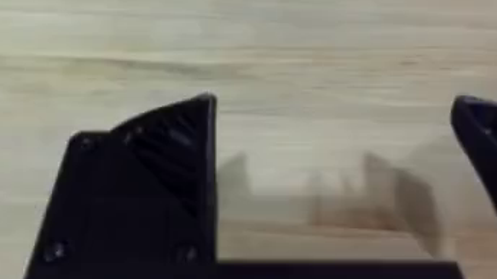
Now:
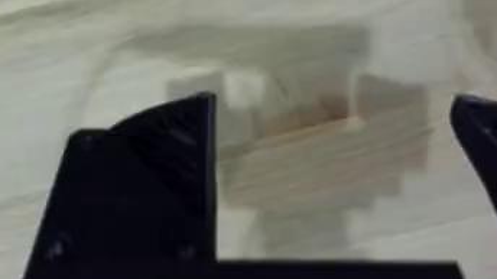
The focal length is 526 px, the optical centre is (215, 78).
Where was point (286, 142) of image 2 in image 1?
[341, 236]
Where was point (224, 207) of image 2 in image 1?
hidden
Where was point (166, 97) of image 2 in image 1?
[249, 164]
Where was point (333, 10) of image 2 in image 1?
[410, 136]
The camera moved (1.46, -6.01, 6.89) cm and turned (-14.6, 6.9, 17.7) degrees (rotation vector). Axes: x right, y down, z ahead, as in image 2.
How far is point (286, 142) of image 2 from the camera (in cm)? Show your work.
In image 1: (341, 236)
Lens distortion: small
With the camera's turn undone = (341, 236) rotated by (14.6, -6.9, -17.7) degrees = (293, 64)
Parallax in y = 64 - 142 = -78 px
Pixels from centre = 64 - 78 = -14 px
Depth = (focal length × move down - pixels from centre × move ahead) / parallax = (526 × (-6.01) - (-14) × 6.89) / (-78) = (-3161.26 - (-96.46)) / (-78) = -3064.8 / (-78) = 39.3 cm
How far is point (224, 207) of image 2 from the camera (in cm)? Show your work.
In image 1: hidden, so can't triangulate
Depth by eye ≈ 39.5 cm
